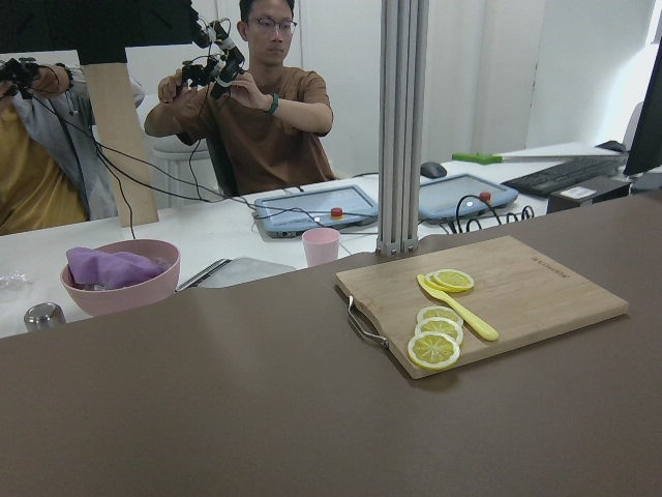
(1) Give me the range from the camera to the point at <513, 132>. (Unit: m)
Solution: 2.577 meters
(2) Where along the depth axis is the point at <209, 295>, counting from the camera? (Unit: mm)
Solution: 719 millimeters
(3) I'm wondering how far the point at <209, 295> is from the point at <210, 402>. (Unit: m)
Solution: 0.224 meters
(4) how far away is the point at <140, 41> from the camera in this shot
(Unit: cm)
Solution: 108.9 centimeters
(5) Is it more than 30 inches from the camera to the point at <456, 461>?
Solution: No
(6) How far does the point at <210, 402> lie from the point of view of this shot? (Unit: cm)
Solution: 52.4 centimeters
